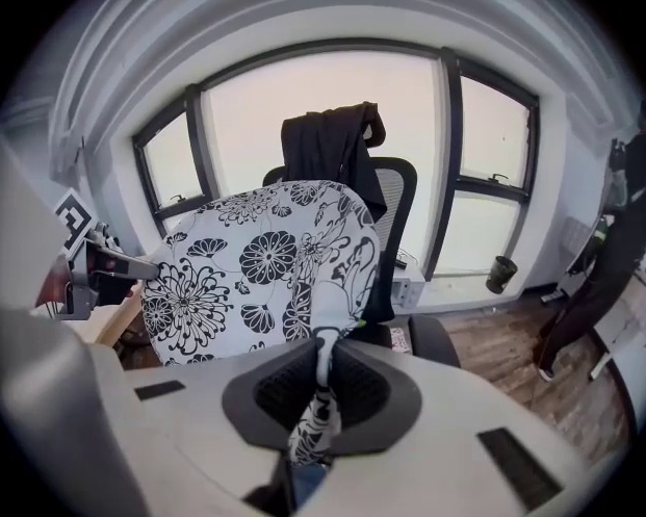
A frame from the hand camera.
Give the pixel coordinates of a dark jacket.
(329, 140)

